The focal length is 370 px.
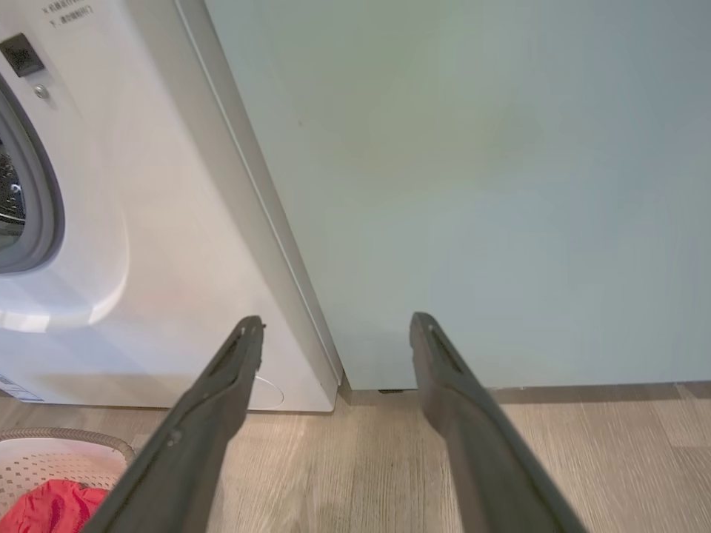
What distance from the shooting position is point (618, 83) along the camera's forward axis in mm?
196

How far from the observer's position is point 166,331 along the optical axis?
0.389 meters

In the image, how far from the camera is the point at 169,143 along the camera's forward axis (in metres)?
0.226

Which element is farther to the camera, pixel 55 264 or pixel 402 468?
pixel 402 468

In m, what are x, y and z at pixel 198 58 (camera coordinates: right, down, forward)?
(-0.091, -0.121, 0.202)

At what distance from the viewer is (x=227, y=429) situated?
7.5 cm

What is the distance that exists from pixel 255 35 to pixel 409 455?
47.8 cm

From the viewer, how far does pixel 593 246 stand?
27.4 centimetres

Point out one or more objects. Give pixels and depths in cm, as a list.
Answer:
- pale teal cabinet [526, 185]: 24.2 cm
- basket [30, 463]: 45.0 cm
- washing machine [141, 221]: 27.6 cm
- grey door seal [44, 185]: 28.0 cm

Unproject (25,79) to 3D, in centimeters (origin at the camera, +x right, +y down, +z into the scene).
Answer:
(-22.0, -12.5, 21.8)

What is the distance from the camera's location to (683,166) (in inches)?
8.91

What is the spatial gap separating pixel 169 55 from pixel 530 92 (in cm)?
20.3

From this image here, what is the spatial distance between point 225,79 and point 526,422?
0.511 m

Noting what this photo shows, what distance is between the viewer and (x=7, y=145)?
25.3 cm

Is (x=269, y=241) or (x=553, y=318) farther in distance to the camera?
(x=553, y=318)

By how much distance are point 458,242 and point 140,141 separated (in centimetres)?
23.3

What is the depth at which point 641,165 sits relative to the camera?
8.99 inches

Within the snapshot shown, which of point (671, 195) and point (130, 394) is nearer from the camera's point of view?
point (671, 195)
